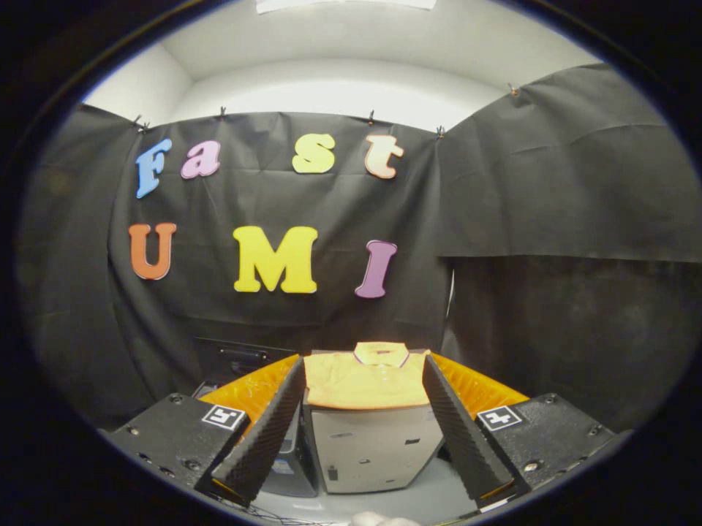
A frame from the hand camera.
- shallower of the spot at column 502, row 132 and the spot at column 428, row 327: the spot at column 502, row 132
- point-to-point distance the spot at column 409, row 234–the spot at column 372, row 258: 222 millimetres
- lens-to-spot at column 372, row 258 distance: 1031 millimetres
- depth at the spot at column 458, row 199: 937 millimetres
- point-to-point distance the spot at column 463, row 163–the spot at column 458, row 199: 206 millimetres
- the spot at column 409, row 234 z-depth: 1067 millimetres
- the spot at column 394, row 266 range from camera: 1056 millimetres
